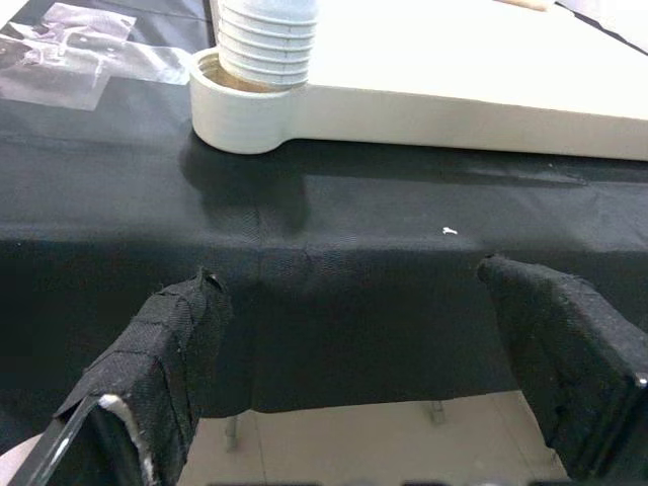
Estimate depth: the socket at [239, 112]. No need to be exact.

21 cm.

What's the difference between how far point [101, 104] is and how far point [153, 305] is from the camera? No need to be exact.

15 cm.

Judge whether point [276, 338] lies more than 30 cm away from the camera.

No.

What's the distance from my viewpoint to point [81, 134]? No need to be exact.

21 cm.

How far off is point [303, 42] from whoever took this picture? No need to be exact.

19 cm.

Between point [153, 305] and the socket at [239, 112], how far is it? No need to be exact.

15 cm.

